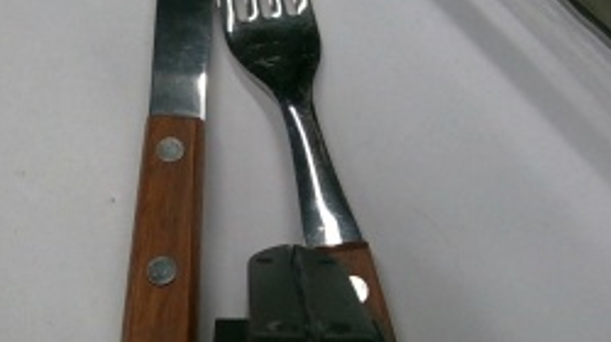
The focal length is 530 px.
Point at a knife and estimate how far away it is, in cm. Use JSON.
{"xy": [160, 321], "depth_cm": 9.1}
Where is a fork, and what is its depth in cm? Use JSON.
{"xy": [270, 30], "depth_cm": 13.4}
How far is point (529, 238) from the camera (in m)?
0.118
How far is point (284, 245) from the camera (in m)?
0.116
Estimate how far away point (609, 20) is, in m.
0.134
